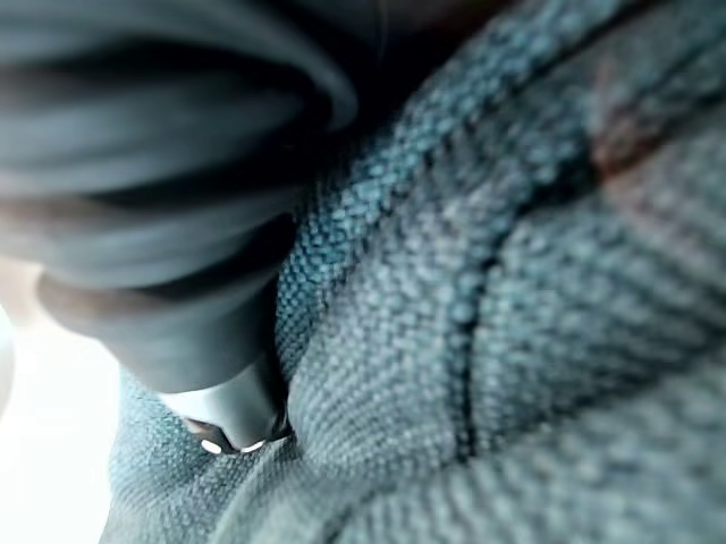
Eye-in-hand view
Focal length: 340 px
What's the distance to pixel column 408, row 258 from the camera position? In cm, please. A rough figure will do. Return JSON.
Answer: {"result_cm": 4}
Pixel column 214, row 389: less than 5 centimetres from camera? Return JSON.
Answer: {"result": false}
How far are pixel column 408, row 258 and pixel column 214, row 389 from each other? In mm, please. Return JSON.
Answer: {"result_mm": 49}
